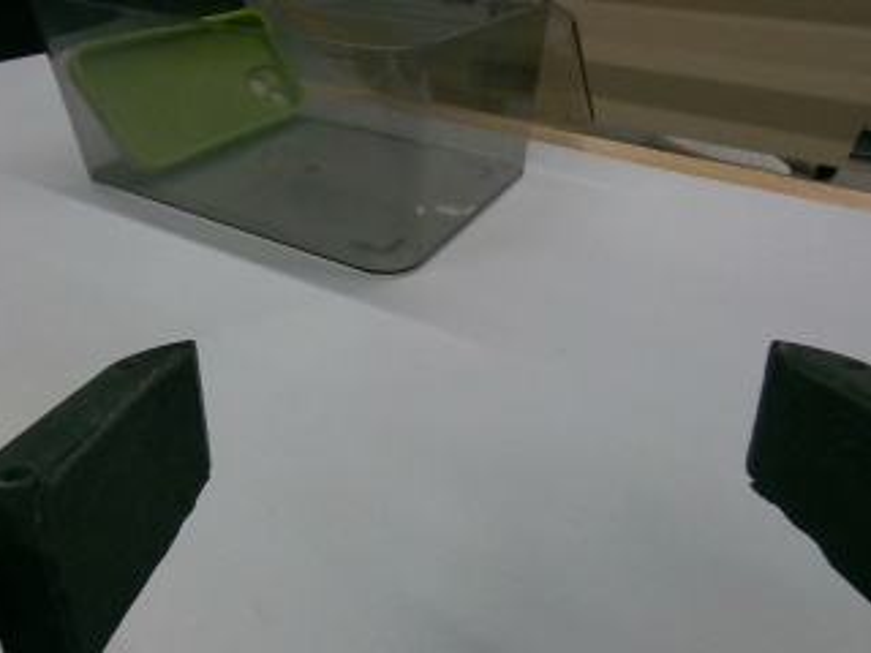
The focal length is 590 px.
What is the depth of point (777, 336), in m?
0.247
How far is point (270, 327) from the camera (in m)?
0.239
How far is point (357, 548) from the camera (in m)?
0.161
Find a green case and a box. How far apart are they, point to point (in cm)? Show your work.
Green case: pixel (189, 85), depth ≈ 26.4 cm
Box: pixel (314, 121), depth ≈ 24.1 cm
Gap across the image ≈ 6.5 cm
Depth gap = 26.4 - 24.1 = 2.3 cm
Total distance = √(gap across the image² + depth gap²) = √(6.5² + 2.3²) = 6.9 cm
